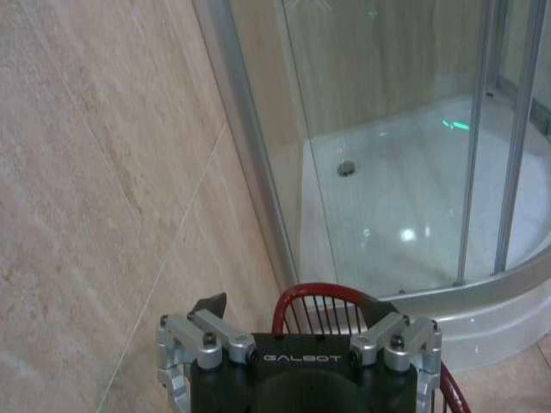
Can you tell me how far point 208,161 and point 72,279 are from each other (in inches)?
7.71

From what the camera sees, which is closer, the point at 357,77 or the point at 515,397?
the point at 357,77

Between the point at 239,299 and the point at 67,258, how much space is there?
0.791 ft

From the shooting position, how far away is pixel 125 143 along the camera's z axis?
8.31 inches

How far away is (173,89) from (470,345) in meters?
0.729

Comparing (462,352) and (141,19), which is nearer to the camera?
(141,19)

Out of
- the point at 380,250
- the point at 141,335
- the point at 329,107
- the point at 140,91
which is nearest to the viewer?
the point at 141,335

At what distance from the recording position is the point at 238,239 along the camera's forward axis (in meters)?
0.391

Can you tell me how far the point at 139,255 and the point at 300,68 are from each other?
1.126ft

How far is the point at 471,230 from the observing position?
0.551m

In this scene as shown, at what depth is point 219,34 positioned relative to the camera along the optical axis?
1.312 feet

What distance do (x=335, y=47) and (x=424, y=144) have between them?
210 millimetres

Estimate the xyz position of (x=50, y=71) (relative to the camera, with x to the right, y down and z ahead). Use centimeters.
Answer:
(-13.2, -5.9, 16.2)

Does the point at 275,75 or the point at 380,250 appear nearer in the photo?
the point at 275,75

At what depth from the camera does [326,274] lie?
61.9cm

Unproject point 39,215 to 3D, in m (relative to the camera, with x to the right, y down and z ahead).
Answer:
(-0.125, 0.003, 0.147)

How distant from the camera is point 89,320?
0.167m

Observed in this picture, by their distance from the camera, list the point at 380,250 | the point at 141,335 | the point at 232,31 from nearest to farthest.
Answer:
1. the point at 141,335
2. the point at 232,31
3. the point at 380,250

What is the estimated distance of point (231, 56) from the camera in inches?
16.34

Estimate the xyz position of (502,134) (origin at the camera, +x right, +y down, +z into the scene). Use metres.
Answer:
(0.385, -0.094, 0.475)

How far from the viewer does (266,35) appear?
0.431 meters

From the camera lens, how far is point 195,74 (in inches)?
13.02

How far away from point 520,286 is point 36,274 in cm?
83.1
